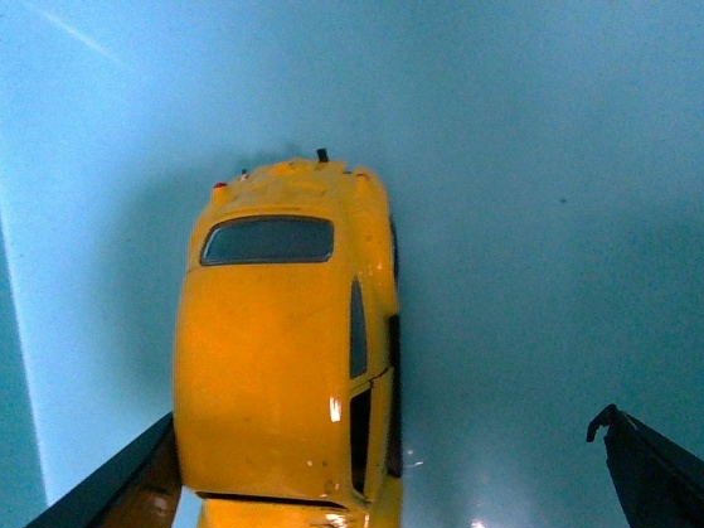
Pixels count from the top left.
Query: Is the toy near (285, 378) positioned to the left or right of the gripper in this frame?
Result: left
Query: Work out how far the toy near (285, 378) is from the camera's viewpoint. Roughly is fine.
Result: 3 inches
